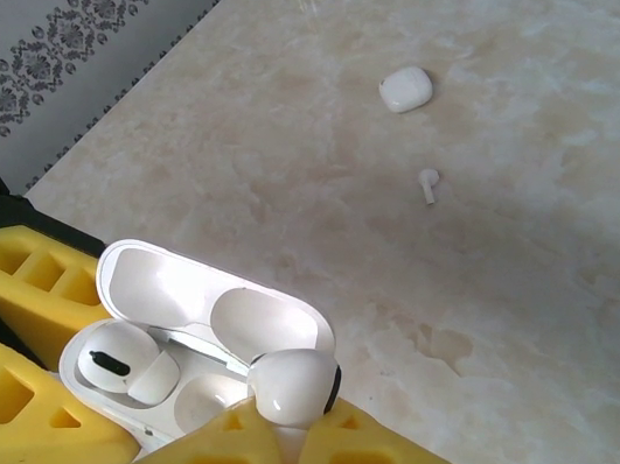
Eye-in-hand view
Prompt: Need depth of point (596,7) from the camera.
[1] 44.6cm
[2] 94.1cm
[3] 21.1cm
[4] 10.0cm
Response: 1

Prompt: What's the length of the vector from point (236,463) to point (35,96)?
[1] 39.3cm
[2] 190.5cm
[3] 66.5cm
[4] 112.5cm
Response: 3

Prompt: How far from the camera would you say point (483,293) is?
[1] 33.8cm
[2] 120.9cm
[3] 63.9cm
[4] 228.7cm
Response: 1

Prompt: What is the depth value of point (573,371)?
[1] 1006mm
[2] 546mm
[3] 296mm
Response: 3

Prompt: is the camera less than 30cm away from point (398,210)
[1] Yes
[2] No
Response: 2

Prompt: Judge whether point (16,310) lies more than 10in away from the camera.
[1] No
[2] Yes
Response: 1

